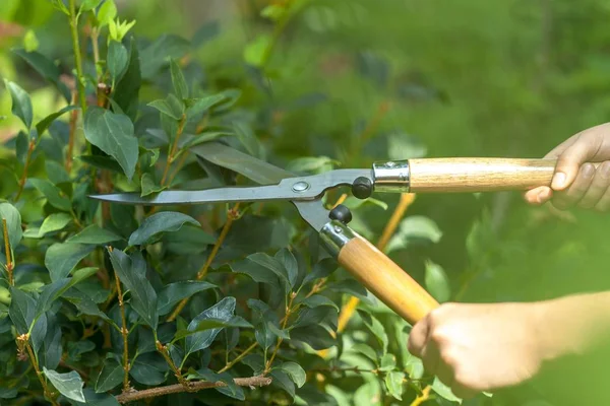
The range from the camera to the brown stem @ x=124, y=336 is 105 centimeters.
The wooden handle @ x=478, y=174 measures 3 centimeters across.
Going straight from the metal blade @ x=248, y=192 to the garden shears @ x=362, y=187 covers 11 centimeters.
